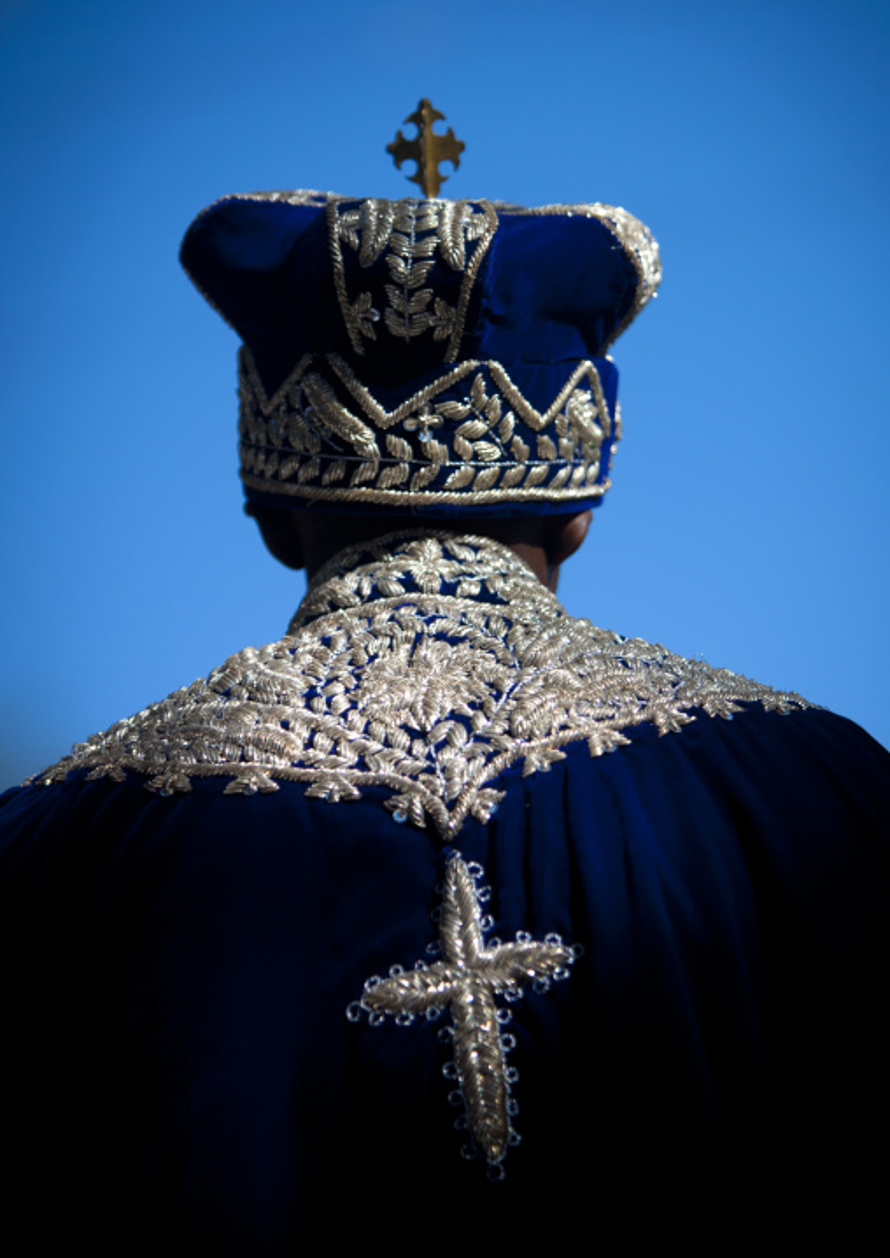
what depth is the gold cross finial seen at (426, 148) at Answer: 125.9 cm
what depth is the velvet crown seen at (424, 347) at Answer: 105.2 cm
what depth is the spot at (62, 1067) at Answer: 87.5 cm
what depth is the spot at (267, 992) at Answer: 85.9 cm
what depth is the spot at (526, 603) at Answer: 100.1 cm
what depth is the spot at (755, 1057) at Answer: 86.3 cm
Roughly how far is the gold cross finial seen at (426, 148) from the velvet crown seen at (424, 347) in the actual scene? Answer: 25.3 cm
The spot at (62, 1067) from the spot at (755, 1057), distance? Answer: 28.0 cm
